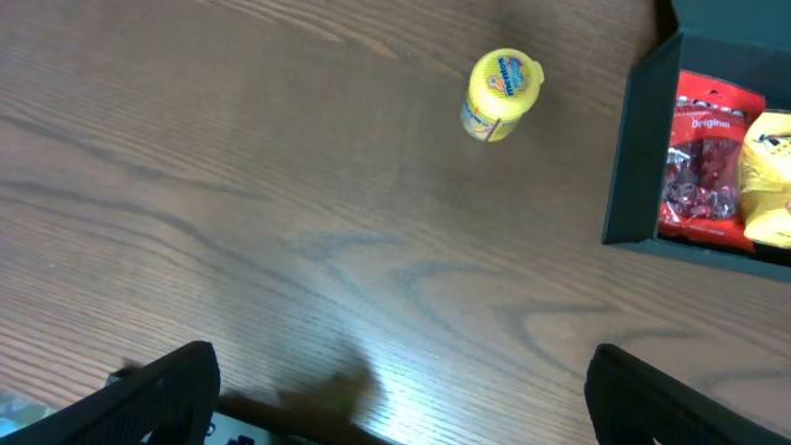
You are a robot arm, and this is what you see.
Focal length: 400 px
To move the yellow crinkled foil snack packet at (764, 162) farther from the middle of the picture, which way would it have to go, left or right? Answer: right
Is there more horizontal room between the box at (729, 43) and the right edge of the photo than between it and the left edge? Answer: no
Relative to the yellow crinkled foil snack packet at (764, 162), is the camera's pointing error a rightward one? Answer: no
